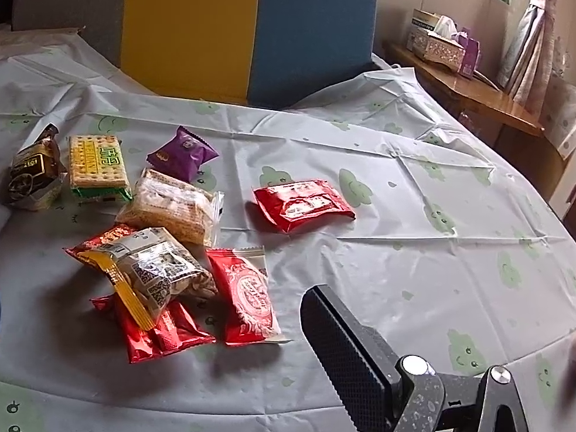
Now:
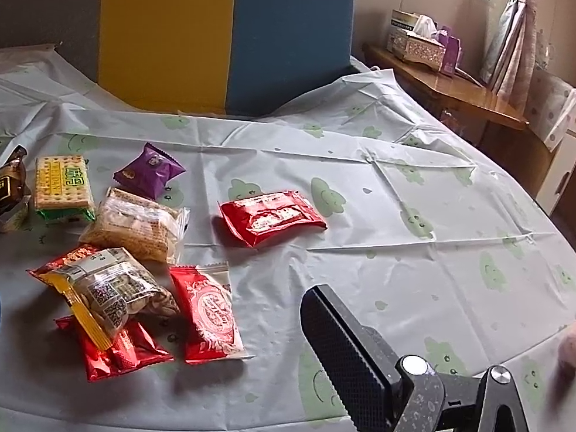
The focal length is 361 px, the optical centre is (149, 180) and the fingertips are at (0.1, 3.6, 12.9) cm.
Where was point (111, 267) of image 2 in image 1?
[154, 246]
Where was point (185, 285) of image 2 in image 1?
[223, 268]
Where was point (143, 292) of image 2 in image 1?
[186, 272]
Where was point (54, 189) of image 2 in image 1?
[90, 168]
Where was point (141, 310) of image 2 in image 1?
[183, 291]
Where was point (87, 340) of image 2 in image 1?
[129, 320]
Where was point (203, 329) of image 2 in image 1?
[243, 311]
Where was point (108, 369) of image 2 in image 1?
[150, 350]
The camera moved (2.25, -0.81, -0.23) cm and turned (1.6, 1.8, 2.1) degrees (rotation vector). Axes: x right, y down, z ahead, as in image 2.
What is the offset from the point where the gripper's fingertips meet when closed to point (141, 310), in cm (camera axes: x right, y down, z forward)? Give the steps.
Match in image 1: (183, 291)
Lens distortion: small
Without the rotation = (183, 291) rotated by (-1.6, -1.8, -2.1) degrees = (176, 301)
Shift in x = 176 - 141 = 35 px
Pixels from centre = 176 - 149 = 27 px
Depth = (focal length · move right - pixels from centre · move ahead) / shift = (361 · 2.25 - 27 · (-0.23)) / 35 = (812.25 - (-6.21)) / 35 = 818.46 / 35 = 23.4 cm
Right of the camera ≈ -0.6 cm
Down from the camera ≈ 8.8 cm
From the fingertips = (right, down, depth) - fingertips = (-0.6, 8.8, 23.4) - (0.1, 3.6, 12.9) = (-0.7, 5.2, 10.5) cm
Between the fingers? no
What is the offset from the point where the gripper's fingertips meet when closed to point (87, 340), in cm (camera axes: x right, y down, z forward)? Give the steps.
Match in image 1: (129, 320)
Lens distortion: too large to triangulate
Depth by eye ≈ 20.1 cm
Right of the camera ≈ -3.8 cm
Down from the camera ≈ 9.7 cm
From the fingertips = (right, down, depth) - fingertips = (-3.8, 9.7, 20.1) - (0.1, 3.6, 12.9) = (-3.9, 6.1, 7.2) cm
Between the fingers? no
